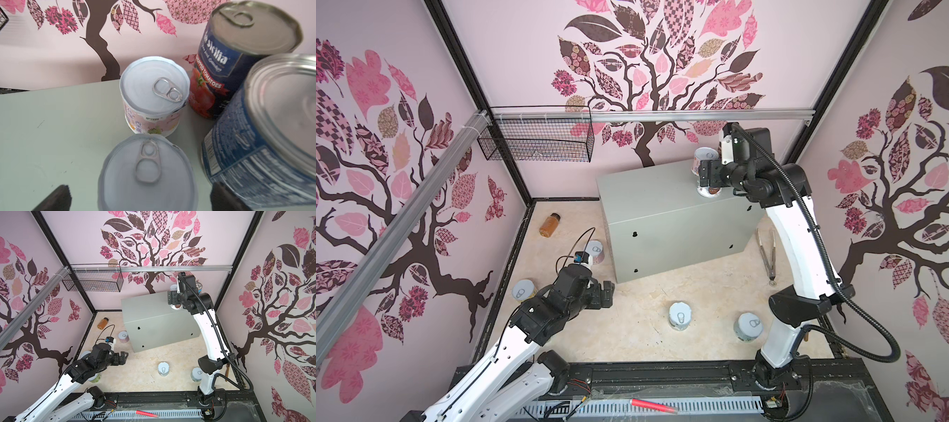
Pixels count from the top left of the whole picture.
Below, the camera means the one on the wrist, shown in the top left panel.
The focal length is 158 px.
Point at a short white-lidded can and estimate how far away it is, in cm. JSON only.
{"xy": [147, 186], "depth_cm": 11.9}
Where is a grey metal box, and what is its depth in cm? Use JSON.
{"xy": [148, 207], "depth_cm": 11.3}
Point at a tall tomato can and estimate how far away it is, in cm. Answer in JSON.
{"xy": [226, 64], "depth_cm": 14.1}
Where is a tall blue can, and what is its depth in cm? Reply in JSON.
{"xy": [287, 138], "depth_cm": 8.3}
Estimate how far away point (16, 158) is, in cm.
19.3
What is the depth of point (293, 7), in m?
0.341
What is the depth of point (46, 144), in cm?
20.1
